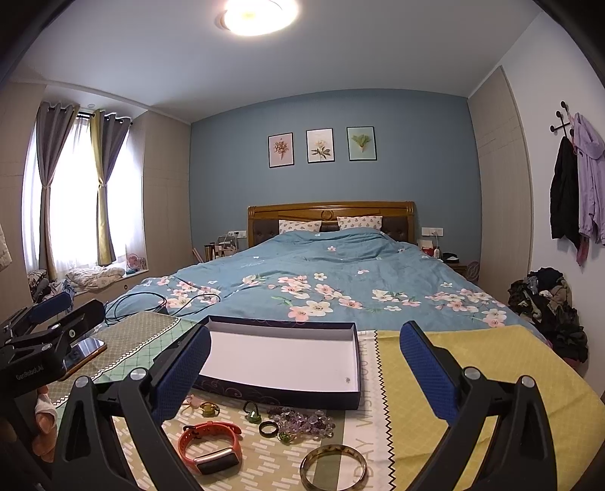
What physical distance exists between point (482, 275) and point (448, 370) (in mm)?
2764

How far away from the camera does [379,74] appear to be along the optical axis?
5.674ft

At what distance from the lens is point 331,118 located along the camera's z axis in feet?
7.323

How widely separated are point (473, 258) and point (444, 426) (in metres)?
2.657

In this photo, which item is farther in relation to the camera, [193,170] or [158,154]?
[193,170]

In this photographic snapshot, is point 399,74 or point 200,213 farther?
point 200,213

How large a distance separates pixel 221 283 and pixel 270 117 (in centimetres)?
222.5

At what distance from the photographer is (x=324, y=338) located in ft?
1.352

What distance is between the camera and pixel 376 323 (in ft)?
1.997

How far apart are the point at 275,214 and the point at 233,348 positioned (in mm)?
2229

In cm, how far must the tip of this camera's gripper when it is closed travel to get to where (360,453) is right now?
16.9

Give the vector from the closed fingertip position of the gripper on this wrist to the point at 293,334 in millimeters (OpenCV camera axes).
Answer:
(-20, 101, 293)

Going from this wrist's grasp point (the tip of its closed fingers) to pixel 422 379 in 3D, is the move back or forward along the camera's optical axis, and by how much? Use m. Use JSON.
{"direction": "back", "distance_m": 0.050}

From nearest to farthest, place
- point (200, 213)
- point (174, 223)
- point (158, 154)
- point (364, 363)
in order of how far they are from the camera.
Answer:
1. point (364, 363)
2. point (158, 154)
3. point (174, 223)
4. point (200, 213)

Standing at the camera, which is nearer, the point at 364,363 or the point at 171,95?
the point at 364,363

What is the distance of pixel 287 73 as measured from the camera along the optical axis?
1.788 meters

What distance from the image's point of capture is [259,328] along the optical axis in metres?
0.434

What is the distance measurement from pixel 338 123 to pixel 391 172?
0.797m

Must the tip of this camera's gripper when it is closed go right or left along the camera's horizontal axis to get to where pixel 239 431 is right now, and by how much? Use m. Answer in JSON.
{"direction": "left", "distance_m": 0.072}

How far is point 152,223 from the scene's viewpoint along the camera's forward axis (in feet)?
7.312

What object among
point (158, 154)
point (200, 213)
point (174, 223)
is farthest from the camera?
point (200, 213)

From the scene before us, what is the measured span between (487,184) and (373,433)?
2664 millimetres

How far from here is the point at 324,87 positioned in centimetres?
210.0

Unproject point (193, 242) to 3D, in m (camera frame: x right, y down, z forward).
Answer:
(-1.528, -0.264, 2.955)

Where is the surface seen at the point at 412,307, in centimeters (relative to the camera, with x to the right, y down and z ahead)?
(37.4, 15.7, 73.1)

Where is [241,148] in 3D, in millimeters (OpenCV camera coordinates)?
(-768, -1395, 2541)

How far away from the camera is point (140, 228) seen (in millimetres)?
2110
